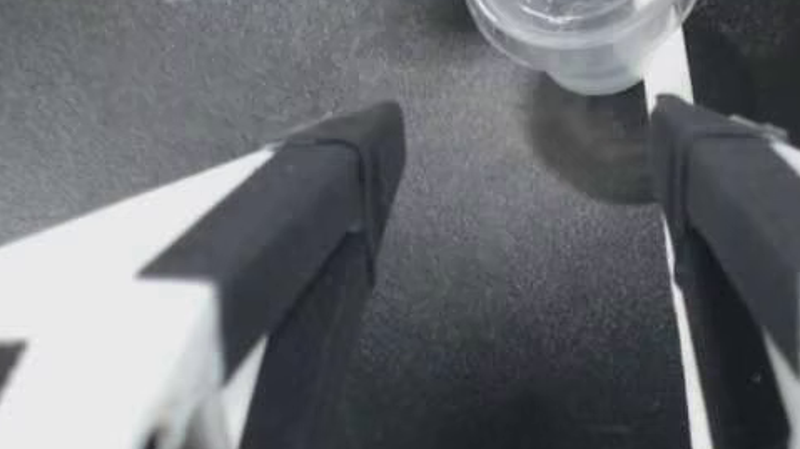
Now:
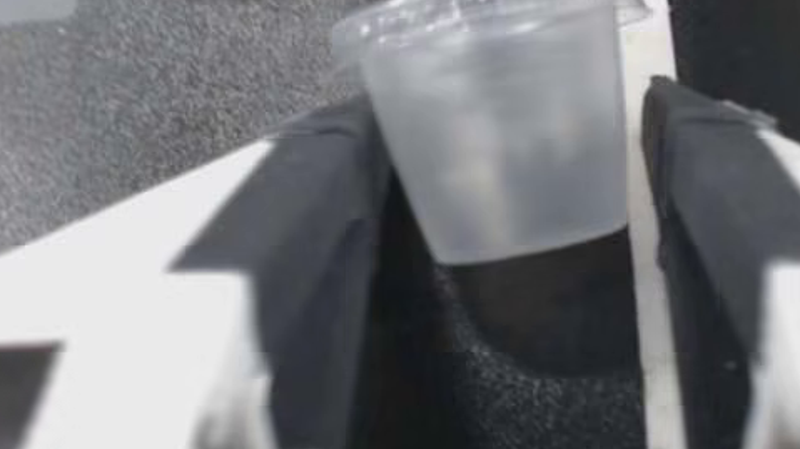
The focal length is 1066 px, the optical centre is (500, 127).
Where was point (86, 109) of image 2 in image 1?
[246, 50]
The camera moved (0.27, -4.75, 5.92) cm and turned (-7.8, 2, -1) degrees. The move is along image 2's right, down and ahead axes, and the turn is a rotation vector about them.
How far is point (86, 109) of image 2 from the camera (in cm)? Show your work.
In image 1: (246, 50)
Lens distortion: small
Corrected for the turn = (246, 50) rotated by (7.8, -2, 1) degrees = (204, -105)
Shift in y = -105 - 109 = -214 px
Pixels from centre = -105 - 127 = -232 px
Depth = (focal length * move down - pixels from centre * move ahead) / shift = (1066 * (-4.75) - (-232) * 5.92) / (-214) = (-5063.5 - (-1373.44)) / (-214) = -3690.06 / (-214) = 17.2 cm
